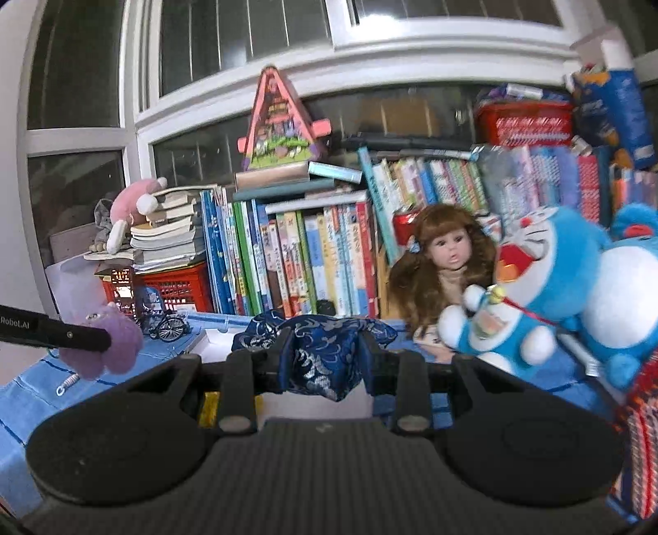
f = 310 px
[request] Estimate how far from the lens the blue brocade pouch at <325, 354> is. Measure in inches. Number only.
[reply] 5
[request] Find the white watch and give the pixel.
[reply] No white watch visible
[request] If I drew a straight line from point <346, 184> to point <500, 204>, how long would it be, in inches? Number only.
[reply] 12
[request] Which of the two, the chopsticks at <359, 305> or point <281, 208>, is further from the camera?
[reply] Not in view
